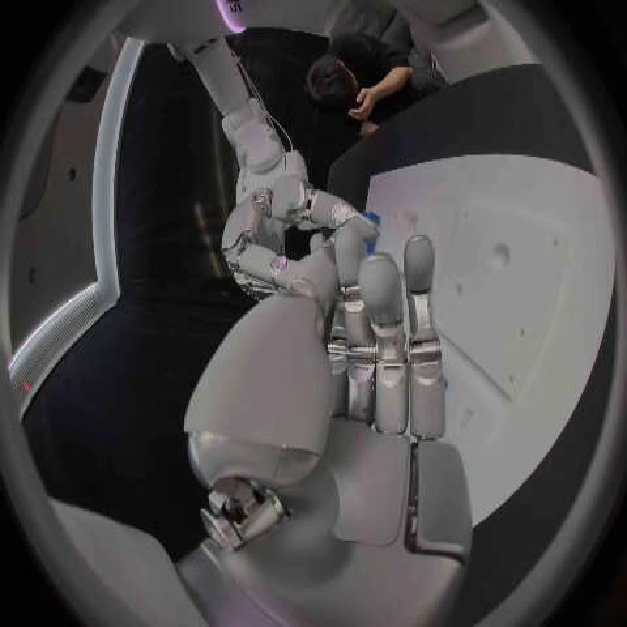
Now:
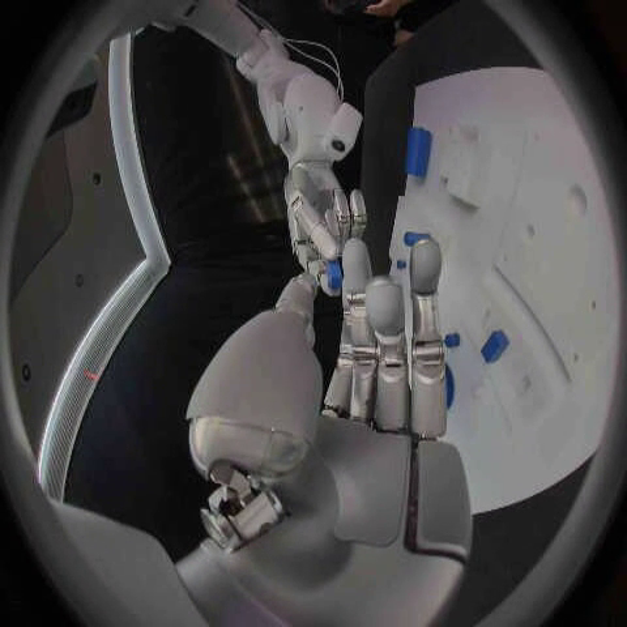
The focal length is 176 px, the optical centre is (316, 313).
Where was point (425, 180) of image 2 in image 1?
[372, 255]
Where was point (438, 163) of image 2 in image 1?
[384, 241]
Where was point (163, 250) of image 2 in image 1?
[115, 279]
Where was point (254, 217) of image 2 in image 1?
[210, 270]
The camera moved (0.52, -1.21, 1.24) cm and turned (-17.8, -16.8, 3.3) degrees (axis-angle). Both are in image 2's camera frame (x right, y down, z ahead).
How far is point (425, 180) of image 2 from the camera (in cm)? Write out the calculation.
Match in image 1: (372, 255)
Lens distortion: too large to triangulate
Depth ≈ 21.2 cm
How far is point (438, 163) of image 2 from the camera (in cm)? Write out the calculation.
Match in image 1: (384, 241)
Lens distortion: too large to triangulate
Depth ≈ 17.3 cm
